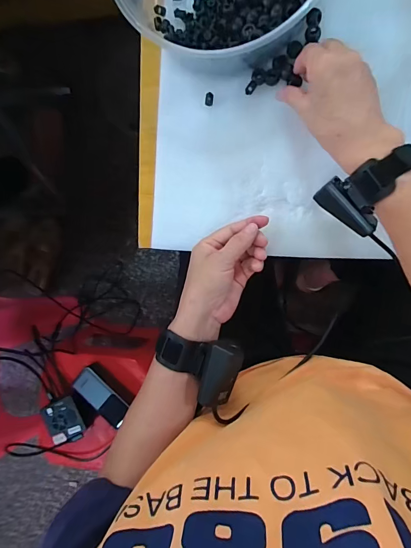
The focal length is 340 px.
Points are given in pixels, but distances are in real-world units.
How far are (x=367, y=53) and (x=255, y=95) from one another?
0.454 feet

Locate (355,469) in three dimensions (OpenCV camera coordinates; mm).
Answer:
(108, 140, 244)

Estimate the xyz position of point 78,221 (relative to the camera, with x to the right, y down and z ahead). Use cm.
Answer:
(-43.2, -18.0, 116.1)

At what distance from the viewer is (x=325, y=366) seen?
0.439 meters

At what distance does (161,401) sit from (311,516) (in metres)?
0.192

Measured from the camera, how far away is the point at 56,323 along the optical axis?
91.3 centimetres

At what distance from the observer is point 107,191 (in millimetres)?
1170

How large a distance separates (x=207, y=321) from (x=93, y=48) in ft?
3.476

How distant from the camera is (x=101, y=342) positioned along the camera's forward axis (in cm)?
109.7

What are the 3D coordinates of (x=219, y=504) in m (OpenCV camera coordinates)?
(0.010, 0.169, 0.249)

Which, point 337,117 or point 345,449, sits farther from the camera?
point 337,117

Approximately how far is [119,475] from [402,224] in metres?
0.382

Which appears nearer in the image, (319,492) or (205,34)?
(319,492)

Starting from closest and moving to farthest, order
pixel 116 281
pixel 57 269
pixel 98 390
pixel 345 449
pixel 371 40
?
pixel 345 449 → pixel 371 40 → pixel 98 390 → pixel 116 281 → pixel 57 269

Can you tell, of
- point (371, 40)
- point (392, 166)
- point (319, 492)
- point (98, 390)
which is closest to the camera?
point (319, 492)

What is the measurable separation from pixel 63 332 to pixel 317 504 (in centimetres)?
81.0

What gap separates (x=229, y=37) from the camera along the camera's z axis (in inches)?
16.19

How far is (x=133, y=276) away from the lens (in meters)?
1.075

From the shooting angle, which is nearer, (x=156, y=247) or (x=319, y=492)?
(x=319, y=492)

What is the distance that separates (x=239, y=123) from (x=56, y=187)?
2.675 feet

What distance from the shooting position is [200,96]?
437 mm

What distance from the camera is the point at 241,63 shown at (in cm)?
41.7

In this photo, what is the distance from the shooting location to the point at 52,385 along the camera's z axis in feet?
2.656
